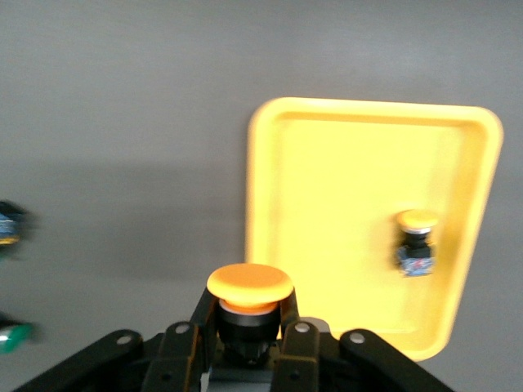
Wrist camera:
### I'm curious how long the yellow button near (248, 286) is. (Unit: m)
Based on the photo, the length of the yellow button near (248, 286) is estimated at 0.038 m.

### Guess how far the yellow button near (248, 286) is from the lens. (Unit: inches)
The yellow button near (248, 286) has a depth from the camera of 5.4 in.

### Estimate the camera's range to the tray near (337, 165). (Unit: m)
Along the camera's viewing axis, the tray near (337, 165) is 0.373 m out.

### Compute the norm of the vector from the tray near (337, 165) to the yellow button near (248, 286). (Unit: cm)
The 3D distance between the tray near (337, 165) and the yellow button near (248, 286) comes to 26.5 cm.

